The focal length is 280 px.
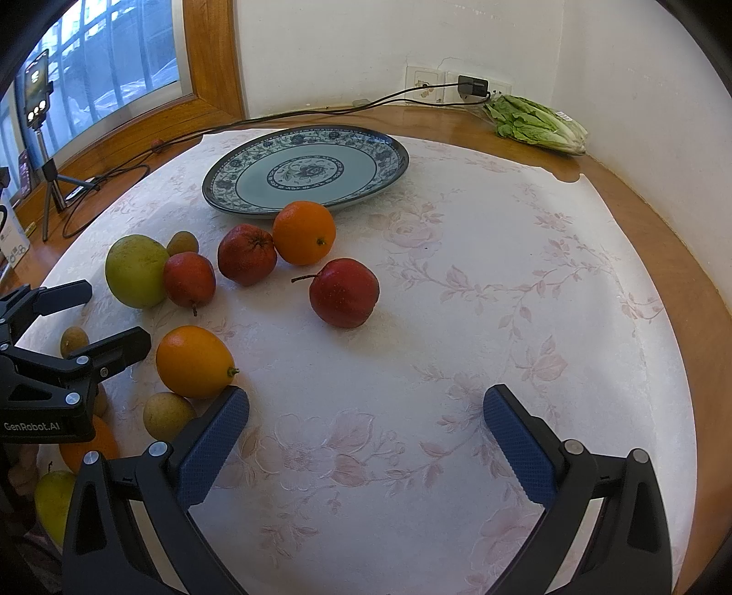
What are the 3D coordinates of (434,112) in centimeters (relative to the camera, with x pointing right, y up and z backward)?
(13.3, 38.3, -44.8)

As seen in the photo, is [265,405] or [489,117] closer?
[265,405]

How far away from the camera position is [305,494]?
0.085 meters

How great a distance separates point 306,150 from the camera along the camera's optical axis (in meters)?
0.256

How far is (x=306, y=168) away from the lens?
0.230 meters

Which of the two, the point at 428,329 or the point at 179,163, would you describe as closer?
the point at 428,329

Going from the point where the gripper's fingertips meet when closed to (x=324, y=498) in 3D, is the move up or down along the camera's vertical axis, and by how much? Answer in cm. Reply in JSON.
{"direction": "down", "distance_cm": 3.2}

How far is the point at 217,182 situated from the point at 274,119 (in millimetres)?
324

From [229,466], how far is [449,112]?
634 millimetres

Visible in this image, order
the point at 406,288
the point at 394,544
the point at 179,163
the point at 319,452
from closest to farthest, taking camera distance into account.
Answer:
the point at 394,544, the point at 319,452, the point at 406,288, the point at 179,163

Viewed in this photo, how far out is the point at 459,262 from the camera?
16.0 centimetres

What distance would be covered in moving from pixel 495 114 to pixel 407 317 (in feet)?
1.574

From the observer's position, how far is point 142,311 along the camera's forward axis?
0.135 meters

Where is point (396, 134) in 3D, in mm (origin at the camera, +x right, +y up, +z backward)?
(42, 239, -337)

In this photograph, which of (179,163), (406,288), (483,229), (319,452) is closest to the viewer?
(319,452)

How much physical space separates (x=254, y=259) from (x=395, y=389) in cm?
9.1

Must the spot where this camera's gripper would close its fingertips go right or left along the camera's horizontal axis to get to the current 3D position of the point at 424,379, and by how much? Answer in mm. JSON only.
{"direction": "right", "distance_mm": 23}

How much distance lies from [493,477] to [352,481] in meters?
0.054

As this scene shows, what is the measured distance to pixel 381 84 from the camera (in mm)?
445

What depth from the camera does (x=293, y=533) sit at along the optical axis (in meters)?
0.075

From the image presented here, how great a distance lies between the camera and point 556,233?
18.3 centimetres

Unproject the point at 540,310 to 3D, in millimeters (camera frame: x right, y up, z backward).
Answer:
(97, -1, -137)

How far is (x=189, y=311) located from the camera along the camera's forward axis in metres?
0.136

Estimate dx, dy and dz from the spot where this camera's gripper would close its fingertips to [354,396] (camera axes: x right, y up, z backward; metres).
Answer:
(-0.006, 0.001, 0.018)

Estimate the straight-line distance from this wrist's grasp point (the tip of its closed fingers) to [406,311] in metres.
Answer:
0.040

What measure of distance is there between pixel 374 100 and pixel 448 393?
23.20 inches

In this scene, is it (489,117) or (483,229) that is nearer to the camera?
(483,229)
